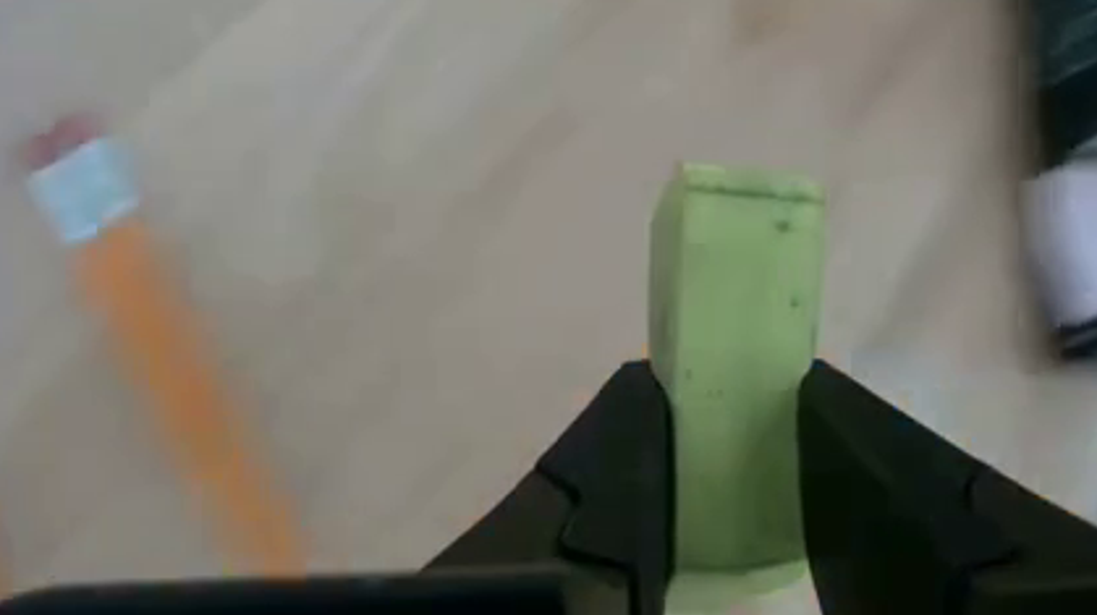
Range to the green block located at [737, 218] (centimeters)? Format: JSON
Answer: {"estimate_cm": 10}
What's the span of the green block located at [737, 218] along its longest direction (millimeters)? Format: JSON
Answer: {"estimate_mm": 48}
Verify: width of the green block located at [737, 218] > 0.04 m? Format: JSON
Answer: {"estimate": false}
